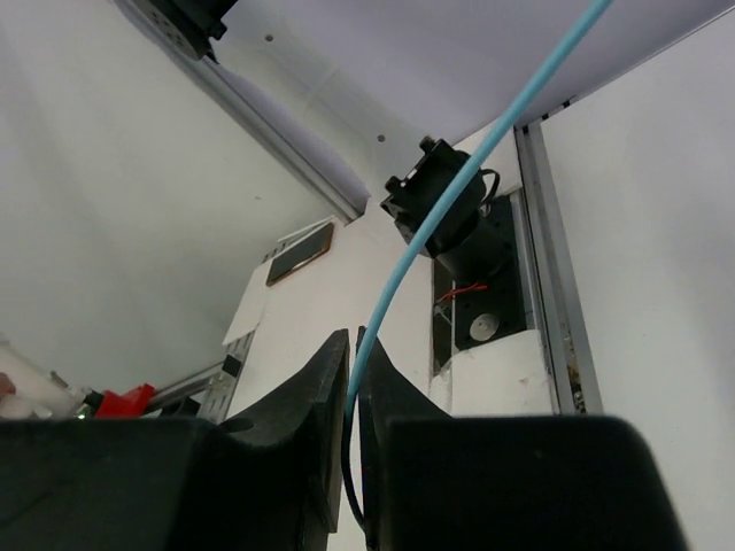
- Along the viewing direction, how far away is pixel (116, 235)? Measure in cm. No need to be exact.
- 97 cm.
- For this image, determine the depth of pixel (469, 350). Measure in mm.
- 426 mm.
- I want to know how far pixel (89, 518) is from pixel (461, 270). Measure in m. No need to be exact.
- 0.44 m.
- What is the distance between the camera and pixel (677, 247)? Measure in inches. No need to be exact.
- 14 in.
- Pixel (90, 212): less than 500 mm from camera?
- No.
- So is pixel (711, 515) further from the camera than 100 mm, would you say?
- Yes.
